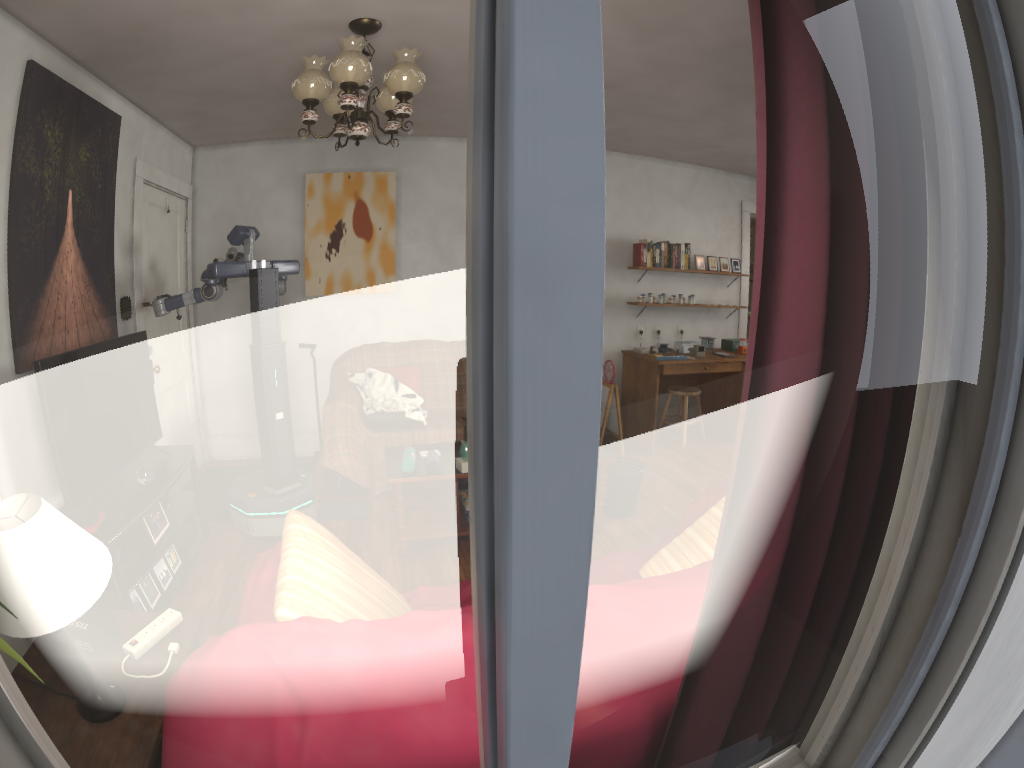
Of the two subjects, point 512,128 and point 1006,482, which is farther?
point 1006,482

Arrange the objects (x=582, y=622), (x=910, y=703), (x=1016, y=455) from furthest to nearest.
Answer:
(x=910, y=703) > (x=1016, y=455) > (x=582, y=622)

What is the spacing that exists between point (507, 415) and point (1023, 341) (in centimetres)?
44.7

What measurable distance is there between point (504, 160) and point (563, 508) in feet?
0.33

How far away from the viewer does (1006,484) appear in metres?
0.29

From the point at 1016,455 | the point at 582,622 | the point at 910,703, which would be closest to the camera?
the point at 582,622

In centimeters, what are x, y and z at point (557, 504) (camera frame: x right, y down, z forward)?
(1.3, 3.5, 14.5)

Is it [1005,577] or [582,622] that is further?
[1005,577]

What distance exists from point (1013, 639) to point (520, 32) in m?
0.80

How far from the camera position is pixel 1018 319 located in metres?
0.26

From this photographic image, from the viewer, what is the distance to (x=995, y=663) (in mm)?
348

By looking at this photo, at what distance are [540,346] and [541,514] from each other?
4.9cm

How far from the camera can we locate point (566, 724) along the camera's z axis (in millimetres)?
168

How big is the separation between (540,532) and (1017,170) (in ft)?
1.51

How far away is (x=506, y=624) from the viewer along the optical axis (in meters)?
0.15

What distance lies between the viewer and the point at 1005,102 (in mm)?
227

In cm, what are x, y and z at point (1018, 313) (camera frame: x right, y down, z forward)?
(40.4, -5.6, 25.9)

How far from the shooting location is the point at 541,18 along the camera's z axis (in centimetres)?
11.5

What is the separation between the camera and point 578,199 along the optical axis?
0.421 feet

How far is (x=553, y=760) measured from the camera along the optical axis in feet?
0.56

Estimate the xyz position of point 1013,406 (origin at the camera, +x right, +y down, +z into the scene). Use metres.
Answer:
(0.420, 0.019, 0.278)

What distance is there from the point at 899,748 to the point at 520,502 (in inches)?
23.96
